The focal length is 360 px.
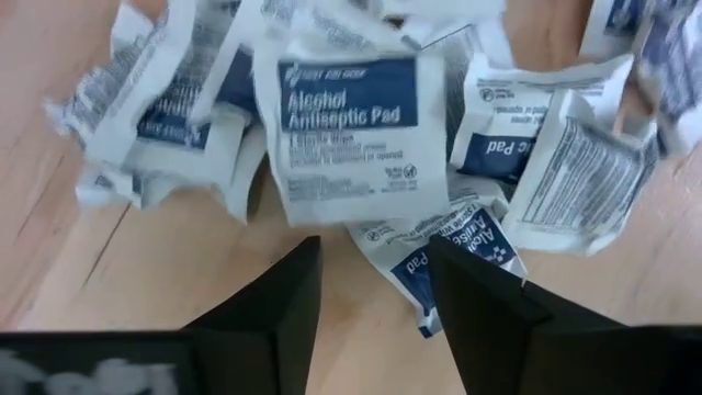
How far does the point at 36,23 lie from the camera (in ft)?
0.355

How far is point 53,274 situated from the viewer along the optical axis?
113 millimetres

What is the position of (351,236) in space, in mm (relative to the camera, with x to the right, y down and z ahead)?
(1, 12, 111)

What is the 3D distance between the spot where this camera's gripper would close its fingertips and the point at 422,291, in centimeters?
1.5

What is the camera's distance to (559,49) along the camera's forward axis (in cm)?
11.1

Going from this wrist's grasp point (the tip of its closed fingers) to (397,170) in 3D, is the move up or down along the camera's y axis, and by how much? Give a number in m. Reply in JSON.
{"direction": "up", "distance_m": 0.026}

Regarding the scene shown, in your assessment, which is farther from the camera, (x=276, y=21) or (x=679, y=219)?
(x=679, y=219)

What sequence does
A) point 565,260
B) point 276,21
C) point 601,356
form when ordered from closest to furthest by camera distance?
1. point 601,356
2. point 276,21
3. point 565,260

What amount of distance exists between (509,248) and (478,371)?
0.039 m

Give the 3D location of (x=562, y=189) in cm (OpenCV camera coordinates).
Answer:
(6.2, -0.3, 10.3)

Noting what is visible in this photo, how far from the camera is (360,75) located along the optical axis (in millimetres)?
94

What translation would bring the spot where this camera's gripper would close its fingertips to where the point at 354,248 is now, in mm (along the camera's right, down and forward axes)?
(-8, -3, 4)

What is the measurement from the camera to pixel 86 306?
0.113 metres

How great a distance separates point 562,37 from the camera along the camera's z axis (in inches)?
4.37

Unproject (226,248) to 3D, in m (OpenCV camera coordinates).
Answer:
(-0.038, 0.016, 0.113)

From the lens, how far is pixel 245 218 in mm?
108

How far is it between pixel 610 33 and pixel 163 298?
0.163 meters

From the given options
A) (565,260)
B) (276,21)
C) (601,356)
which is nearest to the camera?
(601,356)

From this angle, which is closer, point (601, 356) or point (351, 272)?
point (601, 356)

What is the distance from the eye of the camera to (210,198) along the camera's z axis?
110mm

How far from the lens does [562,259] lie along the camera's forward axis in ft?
0.389

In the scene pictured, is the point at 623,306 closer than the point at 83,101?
No

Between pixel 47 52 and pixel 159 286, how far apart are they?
0.261 feet

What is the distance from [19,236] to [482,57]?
15.1 cm

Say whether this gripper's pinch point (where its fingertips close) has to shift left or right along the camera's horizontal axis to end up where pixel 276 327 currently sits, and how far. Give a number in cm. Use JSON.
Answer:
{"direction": "left", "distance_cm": 2.3}

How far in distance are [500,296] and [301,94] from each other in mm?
68

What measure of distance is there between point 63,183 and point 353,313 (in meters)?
0.101
